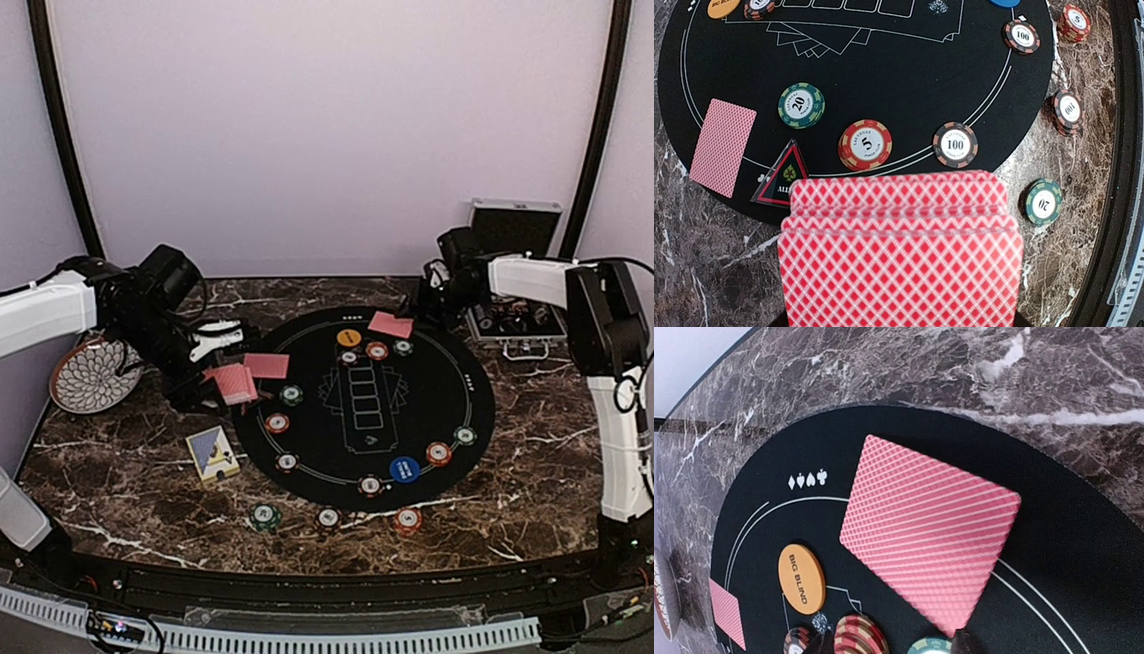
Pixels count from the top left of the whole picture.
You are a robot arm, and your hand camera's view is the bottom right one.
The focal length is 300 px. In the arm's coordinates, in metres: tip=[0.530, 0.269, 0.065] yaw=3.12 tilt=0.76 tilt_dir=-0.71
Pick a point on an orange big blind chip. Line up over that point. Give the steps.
Orange big blind chip: pixel (802, 579)
Going straight down, the gripper lands at: (946, 612)
Offset right in the picture ≈ -0.103 m
Offset up in the picture ≈ -0.002 m
Picture right, in the arm's axes = (cos(yaw), sin(yaw)) = (cos(3.12), sin(3.12)) = (-1.000, 0.022)
Picture up, in the arm's axes = (-sin(yaw), cos(yaw)) = (-0.022, -1.000)
Move = offset right * picture right + offset up * picture up = -0.103 * (-1.000, 0.022) + (-0.002) * (-0.022, -1.000) = (0.103, 0.000) m
Goal = tip + move = (0.530, 0.269) + (0.103, 0.000) = (0.633, 0.269) m
Distance to move = sqrt(0.103^2 + 0.000^2) = 0.103 m
Lined up before moving (within 0.02 m)? 0.103 >= 0.02, so no
